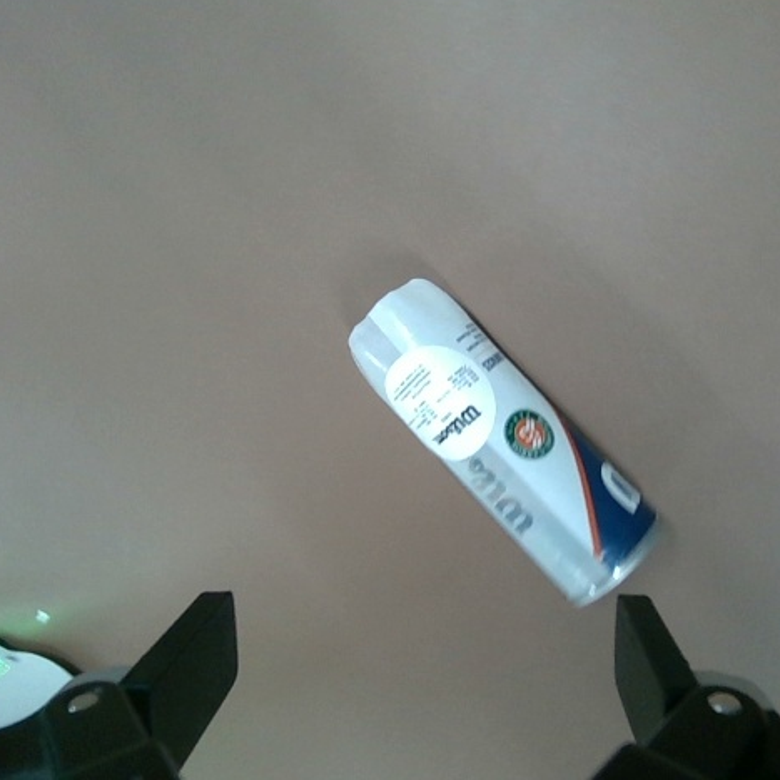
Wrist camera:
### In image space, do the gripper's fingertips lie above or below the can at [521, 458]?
Below.

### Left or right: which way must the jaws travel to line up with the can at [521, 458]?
Right.

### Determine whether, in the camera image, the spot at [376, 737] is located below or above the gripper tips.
Below.

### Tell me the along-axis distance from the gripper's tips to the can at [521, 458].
Around 20.3 cm.

